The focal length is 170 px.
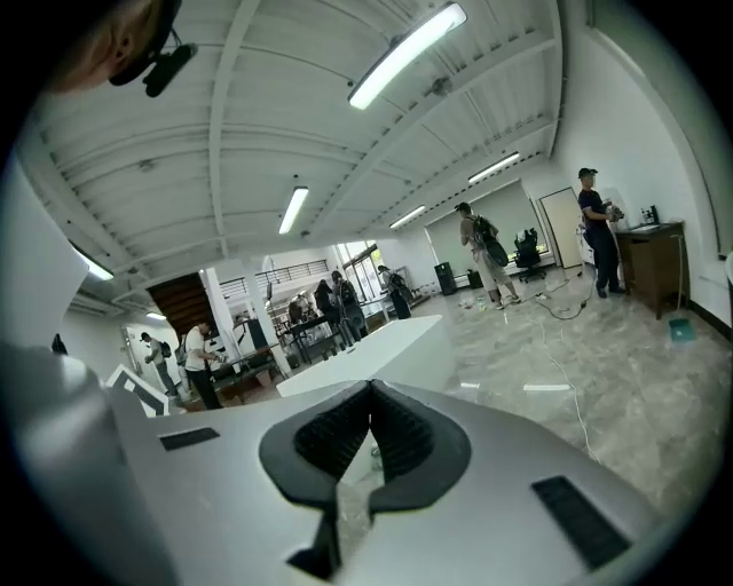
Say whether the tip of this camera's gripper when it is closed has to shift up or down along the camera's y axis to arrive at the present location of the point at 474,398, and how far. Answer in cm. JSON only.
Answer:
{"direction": "down", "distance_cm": 73.7}

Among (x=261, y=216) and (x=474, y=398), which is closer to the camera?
(x=474, y=398)

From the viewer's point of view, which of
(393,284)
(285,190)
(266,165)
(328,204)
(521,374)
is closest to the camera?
(521,374)

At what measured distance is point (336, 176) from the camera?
2368 millimetres

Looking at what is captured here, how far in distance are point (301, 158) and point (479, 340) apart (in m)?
3.175

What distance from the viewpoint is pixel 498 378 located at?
45.51 inches

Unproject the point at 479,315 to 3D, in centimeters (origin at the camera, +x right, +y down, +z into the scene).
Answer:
(185.5, 37.0, 267.2)

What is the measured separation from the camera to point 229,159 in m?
1.294

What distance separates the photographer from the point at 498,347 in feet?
5.146

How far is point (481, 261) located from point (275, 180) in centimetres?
338.6

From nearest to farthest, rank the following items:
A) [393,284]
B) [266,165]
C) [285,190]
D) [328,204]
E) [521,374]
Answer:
[521,374]
[266,165]
[285,190]
[328,204]
[393,284]

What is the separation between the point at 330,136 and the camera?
159.7 cm

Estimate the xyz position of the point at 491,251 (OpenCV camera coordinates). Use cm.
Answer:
(190.9, -67.0, 237.1)

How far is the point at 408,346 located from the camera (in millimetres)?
1199

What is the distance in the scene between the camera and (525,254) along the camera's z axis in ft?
11.101

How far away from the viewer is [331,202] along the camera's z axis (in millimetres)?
2909

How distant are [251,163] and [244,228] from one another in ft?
4.710

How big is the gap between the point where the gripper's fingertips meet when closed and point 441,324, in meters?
1.573

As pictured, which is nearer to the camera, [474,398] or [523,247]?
[474,398]

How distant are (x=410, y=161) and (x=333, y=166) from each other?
4.463 ft

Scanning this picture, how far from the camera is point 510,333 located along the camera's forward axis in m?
1.709

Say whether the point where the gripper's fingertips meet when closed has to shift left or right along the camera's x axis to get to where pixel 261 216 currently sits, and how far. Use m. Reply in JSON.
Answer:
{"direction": "left", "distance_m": 1.846}

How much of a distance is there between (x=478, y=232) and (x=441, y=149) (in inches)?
62.96

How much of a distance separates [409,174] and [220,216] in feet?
10.761

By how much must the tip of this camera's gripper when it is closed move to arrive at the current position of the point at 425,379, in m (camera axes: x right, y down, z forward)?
(0.435, 0.618, 1.137)

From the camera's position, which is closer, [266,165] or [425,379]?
[425,379]

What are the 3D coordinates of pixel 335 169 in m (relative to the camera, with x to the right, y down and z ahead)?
(-0.524, -1.825, 2.213)
